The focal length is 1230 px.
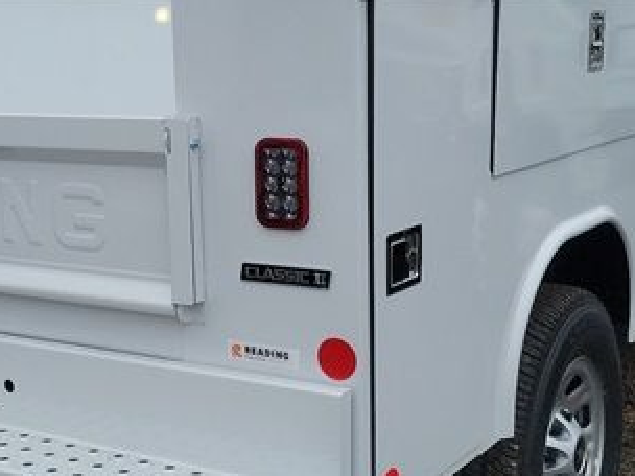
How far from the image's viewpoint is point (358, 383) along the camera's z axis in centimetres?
242

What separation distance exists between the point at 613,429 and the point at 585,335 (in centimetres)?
45

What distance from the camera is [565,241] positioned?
3283mm

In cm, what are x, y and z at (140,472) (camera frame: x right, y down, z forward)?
(-37, 50, 258)

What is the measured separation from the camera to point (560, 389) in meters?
3.35

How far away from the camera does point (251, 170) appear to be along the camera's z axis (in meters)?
2.46

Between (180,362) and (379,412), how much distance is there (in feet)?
1.49

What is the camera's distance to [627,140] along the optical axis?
3735 mm

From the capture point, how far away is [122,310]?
2666 mm

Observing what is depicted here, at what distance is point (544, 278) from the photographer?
11.6ft

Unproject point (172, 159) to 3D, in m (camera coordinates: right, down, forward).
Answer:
(-0.30, -0.16, 2.51)

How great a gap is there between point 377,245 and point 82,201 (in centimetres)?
71

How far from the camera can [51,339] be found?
2.83 meters

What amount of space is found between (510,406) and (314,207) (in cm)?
91

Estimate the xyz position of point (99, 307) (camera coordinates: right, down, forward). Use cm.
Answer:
(-48, 16, 271)

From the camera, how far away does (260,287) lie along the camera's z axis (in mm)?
2497
